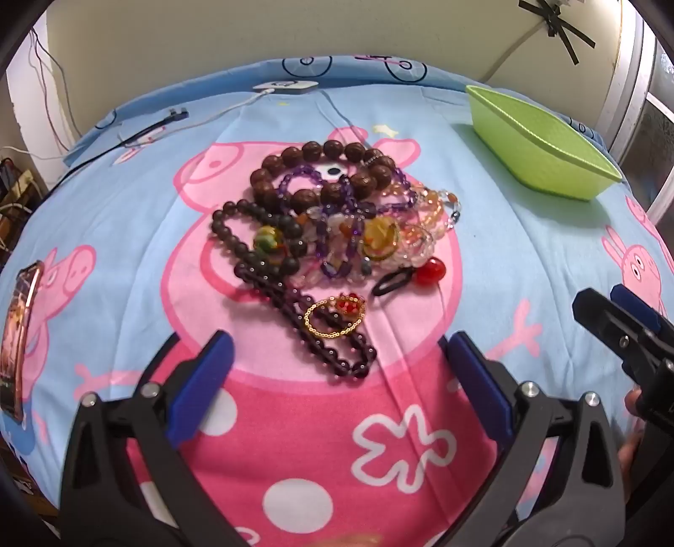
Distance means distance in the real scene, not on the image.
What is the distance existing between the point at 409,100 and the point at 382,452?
15.06 inches

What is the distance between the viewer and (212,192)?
0.173 metres

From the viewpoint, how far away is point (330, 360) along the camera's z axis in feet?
0.338

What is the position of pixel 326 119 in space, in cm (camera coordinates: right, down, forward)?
(-1.5, -15.8, 24.7)

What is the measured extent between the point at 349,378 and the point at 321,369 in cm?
1.2

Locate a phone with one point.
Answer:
(19,337)

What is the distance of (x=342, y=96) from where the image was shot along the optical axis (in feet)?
0.966

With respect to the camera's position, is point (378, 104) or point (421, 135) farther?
point (378, 104)

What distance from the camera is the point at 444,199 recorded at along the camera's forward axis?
0.168m

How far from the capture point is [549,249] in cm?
14.3

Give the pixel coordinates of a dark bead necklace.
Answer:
(295,295)

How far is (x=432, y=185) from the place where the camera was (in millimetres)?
177

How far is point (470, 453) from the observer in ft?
0.261

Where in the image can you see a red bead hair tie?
(430,272)

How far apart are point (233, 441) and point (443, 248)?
0.482 feet

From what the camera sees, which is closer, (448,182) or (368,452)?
(368,452)

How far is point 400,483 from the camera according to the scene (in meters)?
0.075

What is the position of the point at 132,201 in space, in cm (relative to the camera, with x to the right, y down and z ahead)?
(-18.5, -5.8, 17.2)

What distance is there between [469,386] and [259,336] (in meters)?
0.093

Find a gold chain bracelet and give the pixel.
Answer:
[335, 322]

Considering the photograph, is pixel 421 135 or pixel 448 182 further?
pixel 421 135
